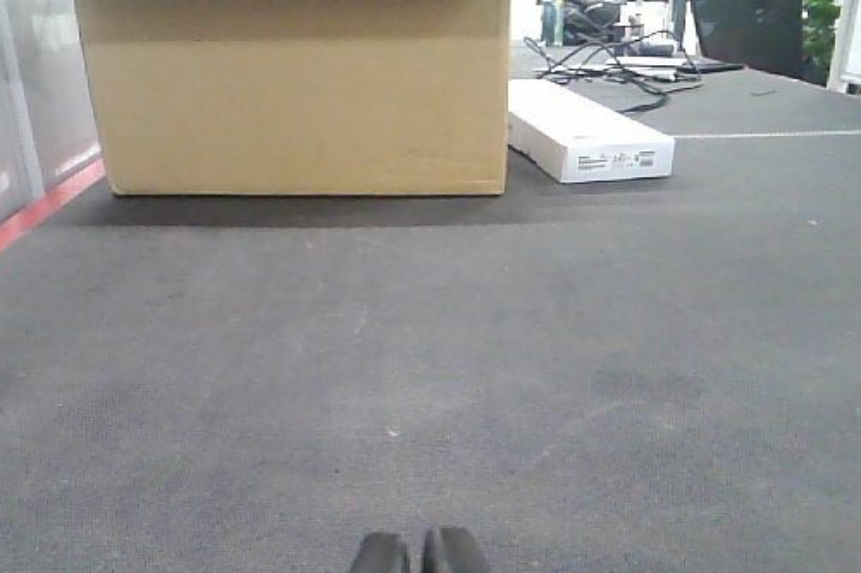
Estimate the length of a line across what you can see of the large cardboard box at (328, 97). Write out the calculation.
Physical size ≈ 44.5 cm
Edge pixels: (92, 97), (505, 97)
Apparent size = 505 - 92 = 413 px
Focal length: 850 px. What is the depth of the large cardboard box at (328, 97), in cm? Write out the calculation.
Distance from the camera = focal length · physical size / apparent size = 850 · 44.5 / 413 = 91.6 cm
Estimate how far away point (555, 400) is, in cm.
51.8
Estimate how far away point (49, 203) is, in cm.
97.8
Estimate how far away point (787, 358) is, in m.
0.57
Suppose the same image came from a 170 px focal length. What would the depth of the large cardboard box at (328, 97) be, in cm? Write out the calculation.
Distance from the camera = focal length · physical size / apparent size = 170 · 44.5 / 413 = 18.3 cm
